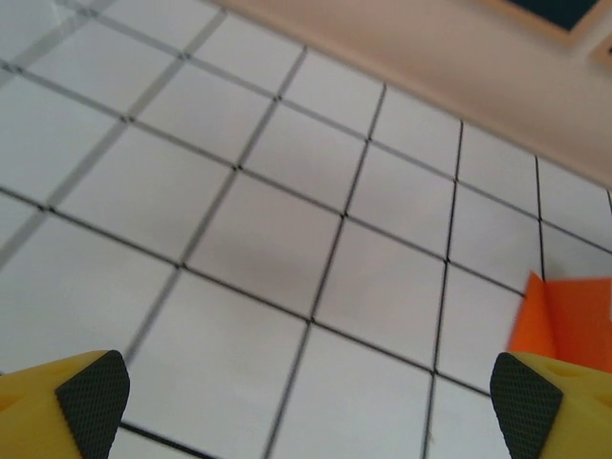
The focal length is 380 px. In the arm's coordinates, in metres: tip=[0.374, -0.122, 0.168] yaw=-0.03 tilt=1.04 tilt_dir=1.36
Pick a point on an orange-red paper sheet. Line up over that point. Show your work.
Orange-red paper sheet: at (564, 324)
Going straight down, the gripper lands at: (227, 422)
Gap right in the picture ~ 0.273 m
Gap up in the picture ~ 0.080 m
Picture right, in the arm's axes = (cos(yaw), sin(yaw)) = (cos(-0.03), sin(-0.03)) = (1.000, -0.030)
Picture up, in the arm's axes = (-sin(yaw), cos(yaw)) = (0.030, 1.000)
Move = gap right * picture right + gap up * picture up = 0.273 * (1.000, -0.030) + 0.080 * (0.030, 1.000) = (0.275, 0.072) m
Goal = tip + move = (0.374, -0.122) + (0.275, 0.072) = (0.649, -0.050) m
Distance to move = sqrt(0.275**2 + 0.072**2) = 0.284 m
Lined up already (within 0.02 m)? 0.284 >= 0.02, so no
